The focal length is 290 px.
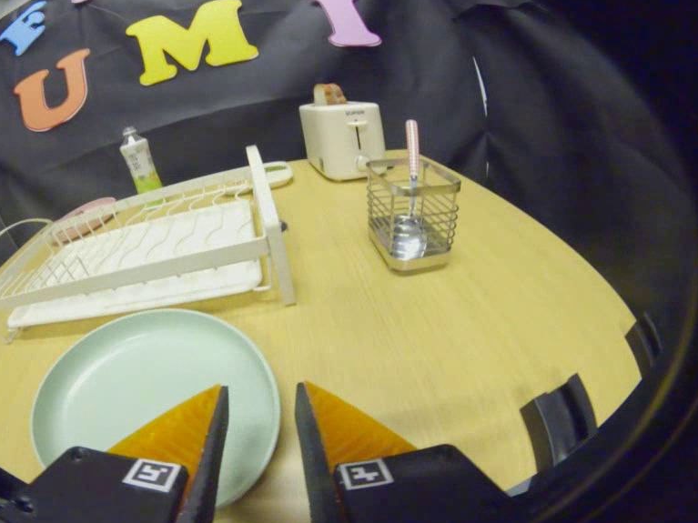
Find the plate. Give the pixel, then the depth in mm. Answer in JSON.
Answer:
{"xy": [138, 388], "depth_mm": 161}

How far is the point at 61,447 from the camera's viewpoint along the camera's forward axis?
0.285ft

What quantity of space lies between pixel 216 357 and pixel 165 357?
47 mm

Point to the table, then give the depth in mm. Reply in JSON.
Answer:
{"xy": [420, 337], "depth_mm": 218}

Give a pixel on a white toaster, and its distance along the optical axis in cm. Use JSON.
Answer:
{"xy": [343, 138], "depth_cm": 46.9}

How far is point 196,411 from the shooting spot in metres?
0.096

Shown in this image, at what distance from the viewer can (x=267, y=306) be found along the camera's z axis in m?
0.252

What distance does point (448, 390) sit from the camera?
6.92 inches

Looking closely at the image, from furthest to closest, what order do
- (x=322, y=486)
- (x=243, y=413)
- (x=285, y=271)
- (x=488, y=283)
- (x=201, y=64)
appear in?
(x=201, y=64), (x=488, y=283), (x=285, y=271), (x=243, y=413), (x=322, y=486)

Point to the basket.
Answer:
(411, 216)

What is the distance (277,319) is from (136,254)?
9.65 inches

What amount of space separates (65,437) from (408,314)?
31.2 centimetres

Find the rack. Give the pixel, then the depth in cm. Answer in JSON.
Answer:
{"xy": [147, 243], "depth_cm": 34.5}

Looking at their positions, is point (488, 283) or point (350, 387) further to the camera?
point (488, 283)

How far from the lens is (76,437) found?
10.5cm

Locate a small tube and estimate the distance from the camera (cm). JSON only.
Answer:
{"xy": [140, 161], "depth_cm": 44.1}

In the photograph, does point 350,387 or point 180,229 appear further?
point 180,229

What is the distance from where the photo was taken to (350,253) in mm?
328

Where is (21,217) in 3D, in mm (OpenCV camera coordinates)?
(-1098, -209, 510)

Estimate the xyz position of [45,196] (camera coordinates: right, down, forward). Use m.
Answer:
(-0.936, -0.271, 0.531)

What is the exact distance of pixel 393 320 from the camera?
0.235 meters

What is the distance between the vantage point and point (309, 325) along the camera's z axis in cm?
23.3
